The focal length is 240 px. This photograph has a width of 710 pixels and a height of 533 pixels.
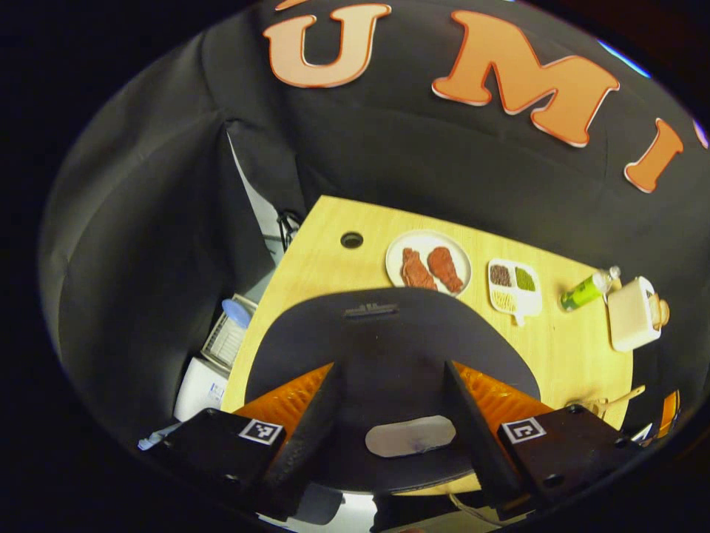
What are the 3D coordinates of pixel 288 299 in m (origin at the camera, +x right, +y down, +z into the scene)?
(-0.144, 0.079, 0.492)

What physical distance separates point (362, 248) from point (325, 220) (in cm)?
14.6

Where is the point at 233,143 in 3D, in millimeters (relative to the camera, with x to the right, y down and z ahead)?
(-447, -485, 649)

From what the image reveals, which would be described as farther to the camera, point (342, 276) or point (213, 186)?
point (213, 186)

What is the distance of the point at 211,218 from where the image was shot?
0.742 m

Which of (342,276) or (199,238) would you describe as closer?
(342,276)

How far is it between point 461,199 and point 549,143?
0.938 feet

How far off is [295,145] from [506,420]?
2.629 ft

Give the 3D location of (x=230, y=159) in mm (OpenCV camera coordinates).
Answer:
(-469, -435, 696)

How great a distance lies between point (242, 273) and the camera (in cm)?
111.5

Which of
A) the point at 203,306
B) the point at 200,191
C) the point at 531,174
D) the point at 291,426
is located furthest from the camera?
the point at 203,306

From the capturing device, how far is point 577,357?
0.359m

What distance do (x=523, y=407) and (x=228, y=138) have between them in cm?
94.6

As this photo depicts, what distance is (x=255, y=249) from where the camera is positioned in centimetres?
117.6

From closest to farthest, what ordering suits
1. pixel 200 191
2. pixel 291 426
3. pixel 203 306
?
1. pixel 291 426
2. pixel 200 191
3. pixel 203 306

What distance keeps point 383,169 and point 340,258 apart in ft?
0.924

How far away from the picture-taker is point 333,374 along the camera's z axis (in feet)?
0.439

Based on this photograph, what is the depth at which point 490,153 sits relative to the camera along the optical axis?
39.3 centimetres

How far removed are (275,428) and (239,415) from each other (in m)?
0.019

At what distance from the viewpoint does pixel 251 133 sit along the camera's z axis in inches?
24.35

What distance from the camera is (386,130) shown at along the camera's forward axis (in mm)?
458

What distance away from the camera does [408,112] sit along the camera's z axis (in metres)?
0.392

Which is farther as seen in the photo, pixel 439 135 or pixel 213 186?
pixel 213 186
